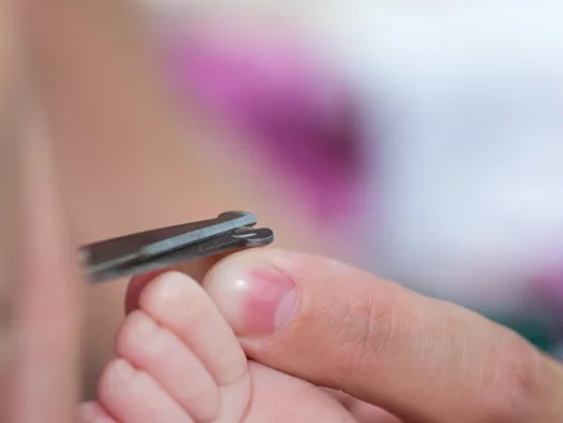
**Find the distance between the metal nail clipper and the camera.
A: 12.2 inches
B: 7.6 inches
C: 19.6 inches
D: 4.8 inches**
B

